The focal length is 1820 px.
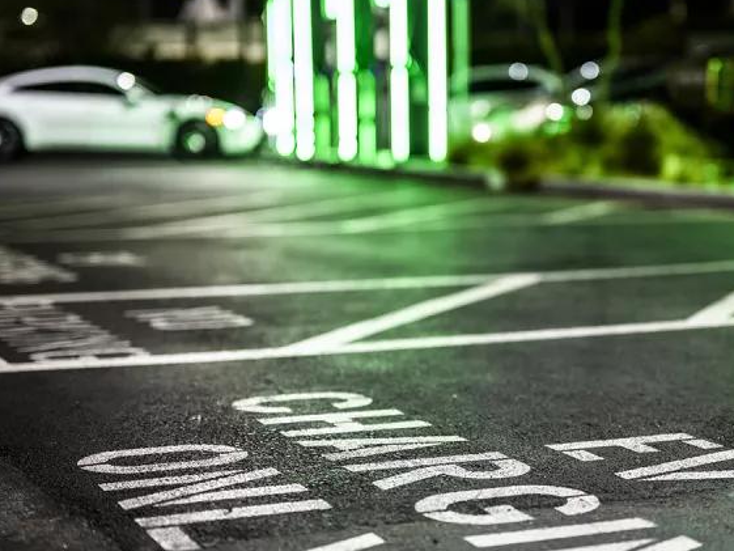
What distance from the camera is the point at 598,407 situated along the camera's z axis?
7215 mm

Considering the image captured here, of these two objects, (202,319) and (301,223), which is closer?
(202,319)

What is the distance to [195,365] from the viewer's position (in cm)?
847

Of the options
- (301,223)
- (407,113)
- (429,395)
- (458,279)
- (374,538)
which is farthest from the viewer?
(407,113)

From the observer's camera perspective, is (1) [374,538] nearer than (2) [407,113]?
Yes

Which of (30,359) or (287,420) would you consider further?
(30,359)

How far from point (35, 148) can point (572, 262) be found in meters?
21.4

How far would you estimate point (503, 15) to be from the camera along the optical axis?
222 feet

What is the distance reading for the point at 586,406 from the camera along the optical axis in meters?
7.25

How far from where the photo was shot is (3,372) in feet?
27.2

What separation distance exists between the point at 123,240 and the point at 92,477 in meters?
10.1

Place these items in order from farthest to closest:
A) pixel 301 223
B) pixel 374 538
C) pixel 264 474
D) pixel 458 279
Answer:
pixel 301 223, pixel 458 279, pixel 264 474, pixel 374 538

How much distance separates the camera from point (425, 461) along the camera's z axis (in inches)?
243

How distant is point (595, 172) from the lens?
76.9 ft

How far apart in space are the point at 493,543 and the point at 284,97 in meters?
30.9

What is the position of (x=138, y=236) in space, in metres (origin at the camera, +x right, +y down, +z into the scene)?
(-2.05, -0.35, 16.35)

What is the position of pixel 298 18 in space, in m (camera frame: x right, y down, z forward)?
(-1.28, -4.82, 34.25)

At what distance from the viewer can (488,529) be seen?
5.17m

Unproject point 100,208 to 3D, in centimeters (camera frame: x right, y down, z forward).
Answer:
(-297, -74, 2029)

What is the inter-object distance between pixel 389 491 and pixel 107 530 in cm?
95

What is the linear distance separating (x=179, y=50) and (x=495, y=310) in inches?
2485

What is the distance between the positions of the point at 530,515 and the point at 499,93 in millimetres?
29949

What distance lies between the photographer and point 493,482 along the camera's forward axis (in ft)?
19.1
